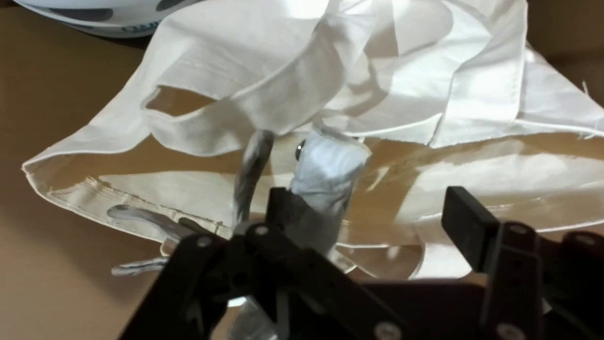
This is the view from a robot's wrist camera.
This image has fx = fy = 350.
- sensor-to-surface at (63,43) distance (centimetres): 36.2
- the surface at (525,171) distance from the surface at (376,226) (centimetres): 9.9
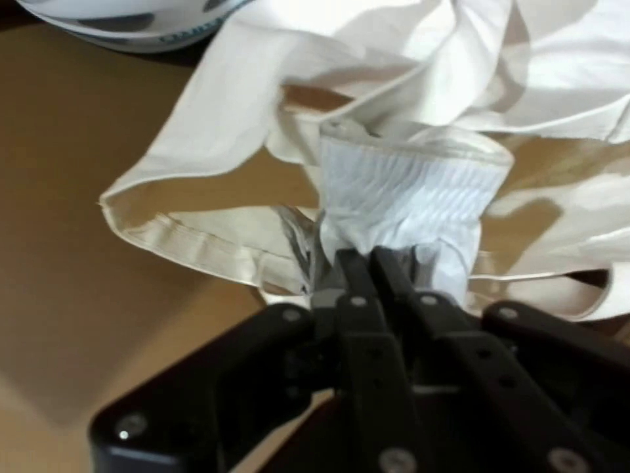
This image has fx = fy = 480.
- sensor-to-surface at (625,198) distance (centimetres): 26.4
- the surface at (600,120) distance from the surface at (203,313) (centimetres): 22.2
